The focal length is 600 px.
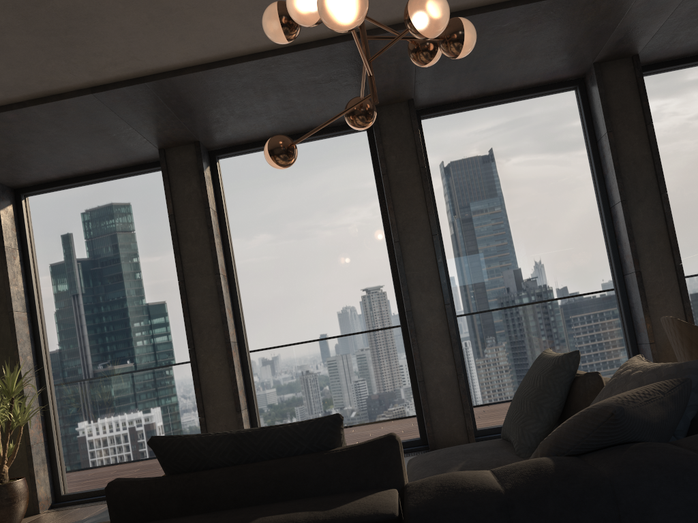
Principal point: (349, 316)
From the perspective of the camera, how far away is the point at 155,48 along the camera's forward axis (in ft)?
12.6

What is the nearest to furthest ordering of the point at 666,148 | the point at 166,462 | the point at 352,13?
the point at 166,462 < the point at 352,13 < the point at 666,148

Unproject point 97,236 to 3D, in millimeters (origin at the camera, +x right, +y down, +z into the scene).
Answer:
(-2371, -754, 5666)

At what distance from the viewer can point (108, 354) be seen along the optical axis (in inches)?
220

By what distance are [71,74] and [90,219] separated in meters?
1.91

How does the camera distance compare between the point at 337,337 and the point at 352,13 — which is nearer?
the point at 352,13

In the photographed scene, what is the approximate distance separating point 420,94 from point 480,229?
4.17 feet

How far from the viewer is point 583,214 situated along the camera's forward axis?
5.32 meters

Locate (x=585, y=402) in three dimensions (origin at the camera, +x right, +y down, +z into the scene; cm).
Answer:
(93, 34, 237)

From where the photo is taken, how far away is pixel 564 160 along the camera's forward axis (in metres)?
5.35

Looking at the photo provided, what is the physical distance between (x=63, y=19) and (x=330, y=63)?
1754 mm

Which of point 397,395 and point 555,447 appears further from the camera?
point 397,395

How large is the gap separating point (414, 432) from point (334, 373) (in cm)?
88

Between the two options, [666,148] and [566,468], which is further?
[666,148]

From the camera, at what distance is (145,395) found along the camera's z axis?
5548 millimetres

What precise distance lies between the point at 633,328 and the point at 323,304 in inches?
107

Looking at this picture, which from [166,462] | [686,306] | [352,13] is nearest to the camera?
[166,462]

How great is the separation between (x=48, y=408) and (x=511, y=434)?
4.58 meters

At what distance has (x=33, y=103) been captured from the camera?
13.9ft

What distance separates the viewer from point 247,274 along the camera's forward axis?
5.53m

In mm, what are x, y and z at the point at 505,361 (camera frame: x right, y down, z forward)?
(1378, 393, 5302)

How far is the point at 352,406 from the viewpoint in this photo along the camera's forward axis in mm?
5389

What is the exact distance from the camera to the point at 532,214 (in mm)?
5349
